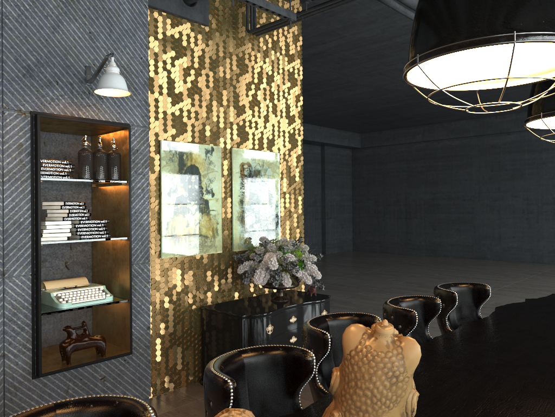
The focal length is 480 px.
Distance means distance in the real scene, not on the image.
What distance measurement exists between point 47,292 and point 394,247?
572 inches

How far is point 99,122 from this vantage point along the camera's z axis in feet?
11.9

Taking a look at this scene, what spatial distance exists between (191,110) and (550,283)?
907 cm

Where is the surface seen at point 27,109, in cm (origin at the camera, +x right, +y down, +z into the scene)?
(-172, -65, 331)

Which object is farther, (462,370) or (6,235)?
(6,235)

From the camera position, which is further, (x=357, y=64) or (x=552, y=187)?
(x=552, y=187)

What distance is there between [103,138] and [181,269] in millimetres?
1387

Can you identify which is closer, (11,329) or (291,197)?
(11,329)

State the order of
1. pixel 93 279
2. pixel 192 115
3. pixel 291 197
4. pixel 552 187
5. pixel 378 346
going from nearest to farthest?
pixel 378 346 < pixel 93 279 < pixel 192 115 < pixel 291 197 < pixel 552 187

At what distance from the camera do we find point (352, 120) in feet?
49.0

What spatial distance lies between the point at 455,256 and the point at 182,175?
12.9 meters

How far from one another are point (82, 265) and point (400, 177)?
14.0 meters

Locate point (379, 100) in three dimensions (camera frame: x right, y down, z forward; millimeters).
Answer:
(2561, -2589, 12112)

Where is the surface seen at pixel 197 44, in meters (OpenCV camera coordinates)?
(-0.79, -1.55, 4.70)

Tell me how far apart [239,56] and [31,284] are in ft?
10.1

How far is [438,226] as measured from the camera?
621 inches

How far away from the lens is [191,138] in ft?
15.2

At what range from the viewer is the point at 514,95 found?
11.7 meters

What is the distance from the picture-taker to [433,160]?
15.9 meters

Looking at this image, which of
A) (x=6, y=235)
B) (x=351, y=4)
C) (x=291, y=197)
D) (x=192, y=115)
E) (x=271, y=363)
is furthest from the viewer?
(x=351, y=4)

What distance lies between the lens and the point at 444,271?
1233cm

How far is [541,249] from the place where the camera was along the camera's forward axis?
13.7 m

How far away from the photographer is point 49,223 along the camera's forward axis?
340 centimetres
